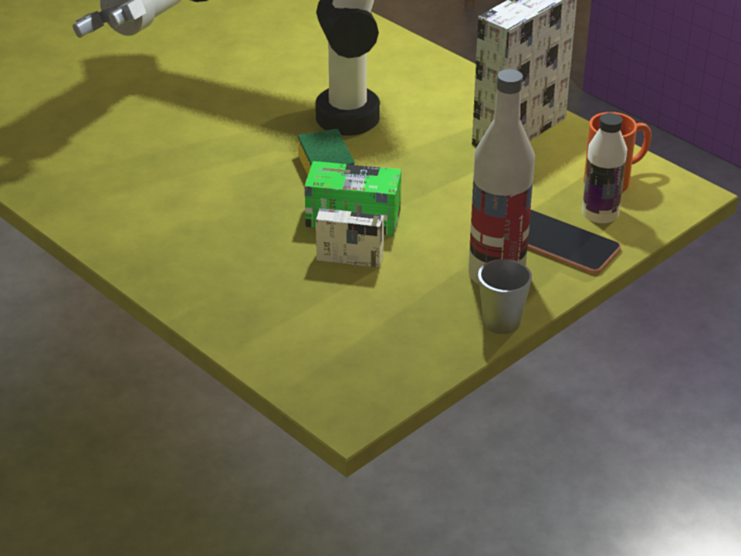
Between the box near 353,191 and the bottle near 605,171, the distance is 1.1 ft.
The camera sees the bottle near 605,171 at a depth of 7.0 ft.
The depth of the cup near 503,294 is 6.4 ft.
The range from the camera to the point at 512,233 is 6.6 ft.
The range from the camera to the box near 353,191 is 6.9 ft.
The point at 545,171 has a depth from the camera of 7.5 ft.
